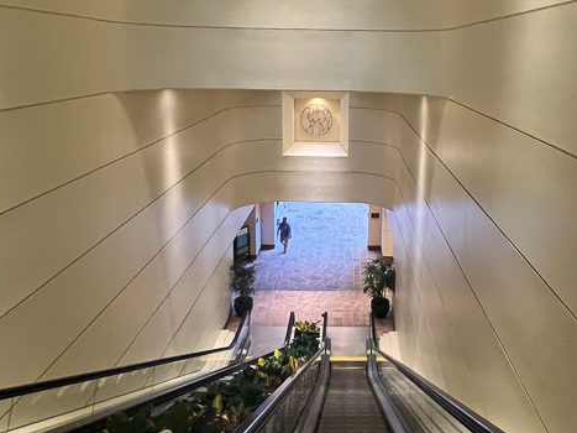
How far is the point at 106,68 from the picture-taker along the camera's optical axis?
5193mm

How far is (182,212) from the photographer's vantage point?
24.8ft

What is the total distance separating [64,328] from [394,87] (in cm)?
389

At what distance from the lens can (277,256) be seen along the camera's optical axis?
1584 centimetres

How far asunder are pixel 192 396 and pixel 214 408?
2.18 ft

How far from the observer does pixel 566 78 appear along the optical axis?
2.05 meters

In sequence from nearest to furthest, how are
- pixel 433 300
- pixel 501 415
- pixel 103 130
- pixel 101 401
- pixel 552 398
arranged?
pixel 552 398 → pixel 501 415 → pixel 101 401 → pixel 103 130 → pixel 433 300

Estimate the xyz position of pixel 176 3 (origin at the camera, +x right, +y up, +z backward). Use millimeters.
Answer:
(-1154, 2272, -5684)

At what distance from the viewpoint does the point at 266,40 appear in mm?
5876

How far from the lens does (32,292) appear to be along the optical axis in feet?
13.5

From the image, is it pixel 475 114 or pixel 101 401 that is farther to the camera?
pixel 101 401

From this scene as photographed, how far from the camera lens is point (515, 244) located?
9.06 feet

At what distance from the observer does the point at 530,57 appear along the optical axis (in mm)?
2496

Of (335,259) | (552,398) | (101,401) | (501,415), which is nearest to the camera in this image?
(552,398)

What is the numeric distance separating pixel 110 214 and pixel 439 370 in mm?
3854

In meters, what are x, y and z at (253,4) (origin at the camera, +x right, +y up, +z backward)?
(-0.35, 2.34, -5.79)

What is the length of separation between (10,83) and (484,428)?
3532 mm

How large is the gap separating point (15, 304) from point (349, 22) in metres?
4.10

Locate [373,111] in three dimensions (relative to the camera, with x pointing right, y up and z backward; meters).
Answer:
(1.44, 1.74, -8.59)

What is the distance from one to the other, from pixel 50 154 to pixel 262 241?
477 inches

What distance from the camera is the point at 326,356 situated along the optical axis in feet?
22.8

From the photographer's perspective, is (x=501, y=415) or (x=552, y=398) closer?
(x=552, y=398)
